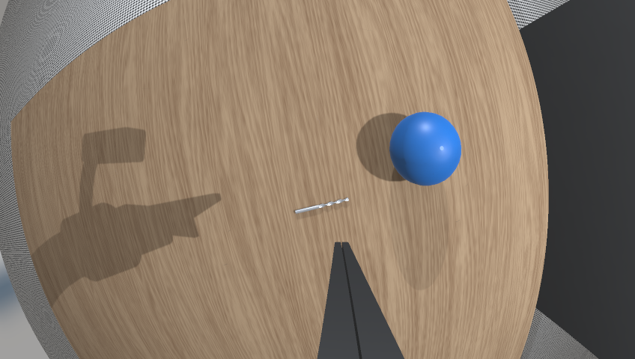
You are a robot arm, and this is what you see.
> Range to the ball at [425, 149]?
Approx. 7.1 in.
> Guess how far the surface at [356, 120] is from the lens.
Approx. 9.6 in.
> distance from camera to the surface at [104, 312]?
Approx. 11.0 in.
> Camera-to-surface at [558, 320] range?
Approx. 16.0 in.
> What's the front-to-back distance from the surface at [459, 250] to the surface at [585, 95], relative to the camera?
Approx. 1.9 in.
